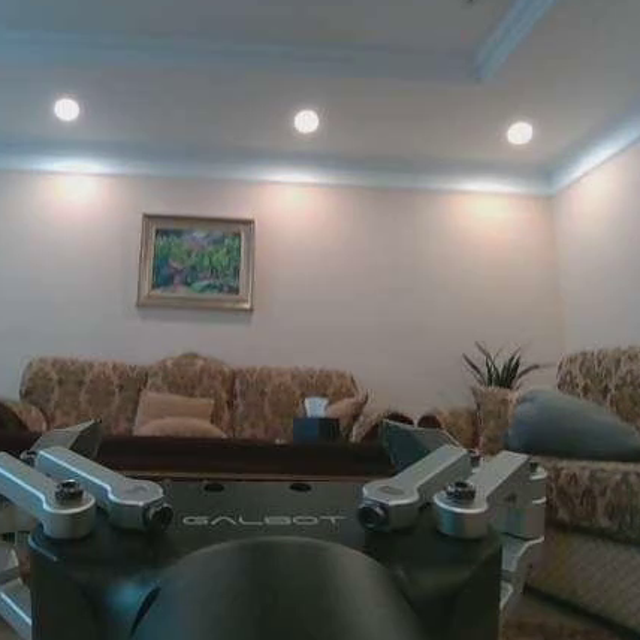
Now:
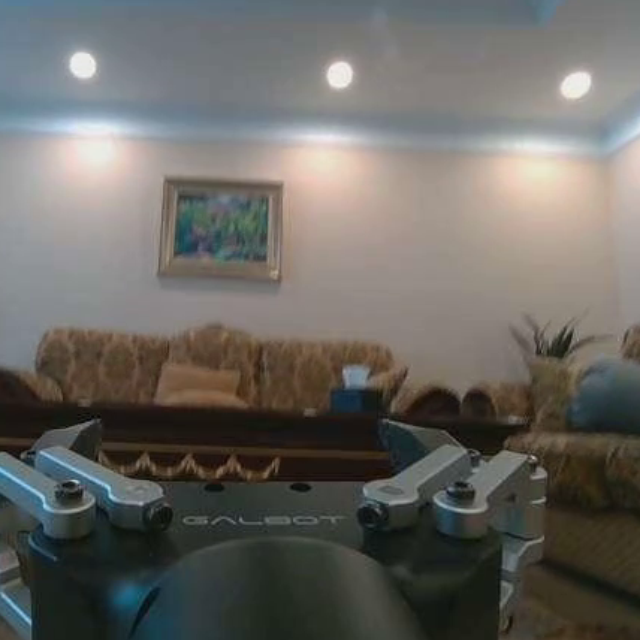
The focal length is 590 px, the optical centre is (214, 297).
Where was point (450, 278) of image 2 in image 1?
[410, 309]
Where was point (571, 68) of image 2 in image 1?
[514, 118]
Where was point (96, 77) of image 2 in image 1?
[79, 120]
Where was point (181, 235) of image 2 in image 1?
[159, 268]
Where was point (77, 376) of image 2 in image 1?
[59, 404]
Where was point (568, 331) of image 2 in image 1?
[516, 359]
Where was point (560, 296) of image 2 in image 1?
[510, 325]
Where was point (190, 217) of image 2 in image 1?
[167, 251]
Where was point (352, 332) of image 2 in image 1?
[319, 360]
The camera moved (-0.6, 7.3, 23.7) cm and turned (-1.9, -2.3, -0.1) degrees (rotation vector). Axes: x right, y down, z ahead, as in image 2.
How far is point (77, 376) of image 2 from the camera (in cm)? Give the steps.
In image 1: (59, 404)
Lens distortion: small
Corrected for the turn = (59, 404) rotated by (1.9, 2.3, 0.1) degrees = (85, 383)
Parallax in x = 85 - 77 = 8 px, too small to triangulate
Depth by eye ≈ 340.9 cm
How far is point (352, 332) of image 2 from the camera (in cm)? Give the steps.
In image 1: (319, 360)
Lens distortion: small
Corrected for the turn = (319, 360) rotated by (1.9, 2.3, 0.1) degrees = (343, 341)
Parallax in x = 343 - 352 = -9 px, too small to triangulate
Depth by eye ≈ 383.1 cm
